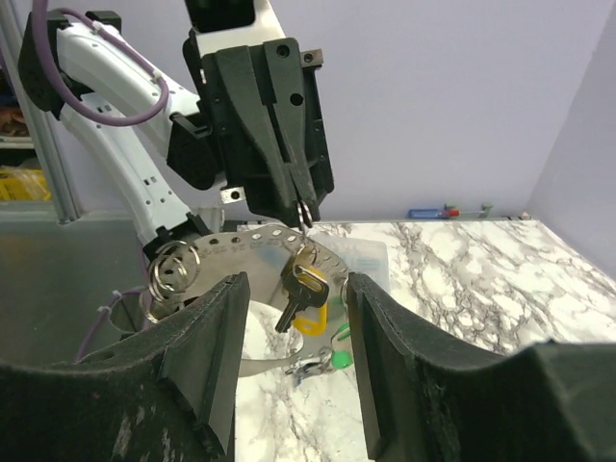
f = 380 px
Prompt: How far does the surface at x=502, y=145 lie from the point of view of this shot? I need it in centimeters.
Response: 84.1 cm

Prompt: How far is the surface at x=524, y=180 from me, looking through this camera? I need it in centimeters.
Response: 90.3 cm

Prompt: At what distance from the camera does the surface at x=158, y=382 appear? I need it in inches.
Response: 2.6 in

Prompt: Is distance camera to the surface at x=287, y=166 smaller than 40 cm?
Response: yep

